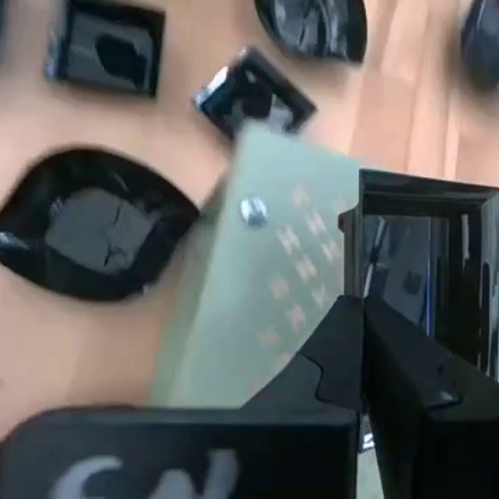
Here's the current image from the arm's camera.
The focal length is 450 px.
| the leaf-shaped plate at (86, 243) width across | 89 mm |
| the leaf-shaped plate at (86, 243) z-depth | 250 mm |
